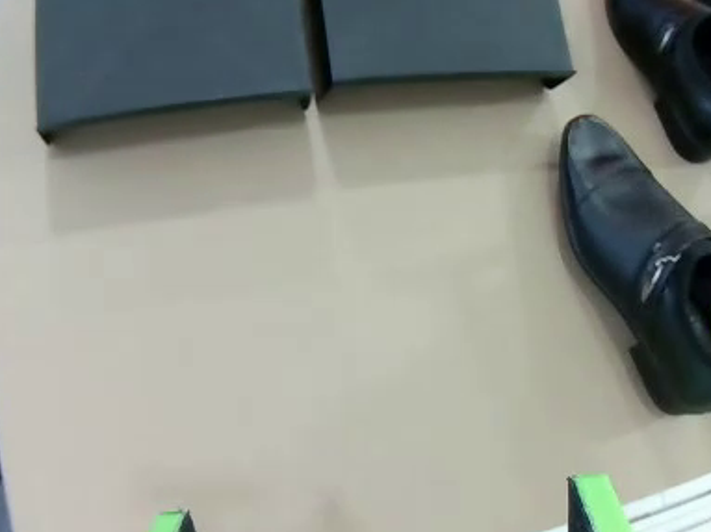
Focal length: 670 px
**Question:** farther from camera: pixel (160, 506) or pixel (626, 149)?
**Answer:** Pixel (626, 149)

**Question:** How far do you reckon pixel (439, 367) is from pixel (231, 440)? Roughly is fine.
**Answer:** 17 cm

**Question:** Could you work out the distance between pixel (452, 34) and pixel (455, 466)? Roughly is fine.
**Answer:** 35 cm

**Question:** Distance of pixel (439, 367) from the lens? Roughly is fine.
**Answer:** 52 cm

